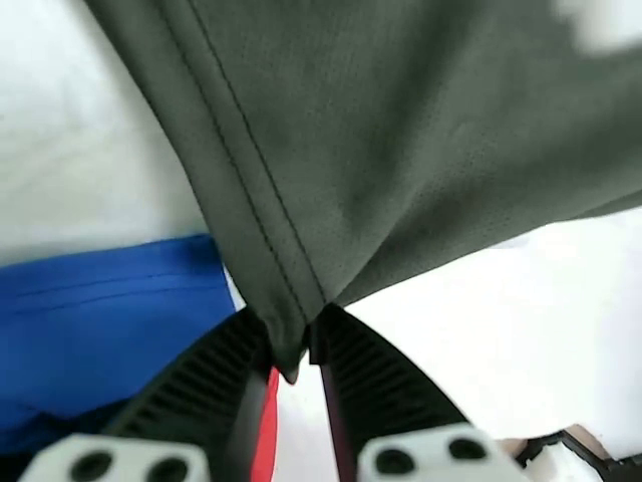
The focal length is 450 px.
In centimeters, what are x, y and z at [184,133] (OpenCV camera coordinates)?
(-3.8, -3.0, 12.6)

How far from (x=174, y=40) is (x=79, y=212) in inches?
2.41

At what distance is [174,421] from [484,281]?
0.427 ft

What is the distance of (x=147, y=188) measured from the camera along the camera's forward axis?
0.456 feet

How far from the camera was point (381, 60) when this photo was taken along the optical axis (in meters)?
0.127

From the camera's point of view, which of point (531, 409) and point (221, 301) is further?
point (531, 409)

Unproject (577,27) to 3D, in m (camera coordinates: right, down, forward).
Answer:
(0.076, -0.063, 0.134)

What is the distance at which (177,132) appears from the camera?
0.126 metres

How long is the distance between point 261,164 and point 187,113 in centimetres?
2.4

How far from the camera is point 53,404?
154 millimetres

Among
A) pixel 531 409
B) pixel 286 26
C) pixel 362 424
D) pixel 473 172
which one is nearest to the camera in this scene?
pixel 362 424

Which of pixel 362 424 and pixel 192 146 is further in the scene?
pixel 192 146

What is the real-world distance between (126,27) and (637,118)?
0.151m

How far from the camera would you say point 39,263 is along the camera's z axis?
145mm

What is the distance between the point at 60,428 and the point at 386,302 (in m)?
0.124

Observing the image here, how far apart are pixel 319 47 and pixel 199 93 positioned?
0.035 meters

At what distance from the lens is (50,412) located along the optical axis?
15.4 cm

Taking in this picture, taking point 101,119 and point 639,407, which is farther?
point 639,407

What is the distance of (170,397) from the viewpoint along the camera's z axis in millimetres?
88

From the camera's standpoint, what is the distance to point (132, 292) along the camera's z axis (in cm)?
15.4

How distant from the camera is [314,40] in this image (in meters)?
0.121

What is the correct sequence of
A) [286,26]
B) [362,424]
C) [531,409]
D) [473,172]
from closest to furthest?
1. [362,424]
2. [286,26]
3. [473,172]
4. [531,409]

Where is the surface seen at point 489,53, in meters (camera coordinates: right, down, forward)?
(0.048, -0.054, 0.130)
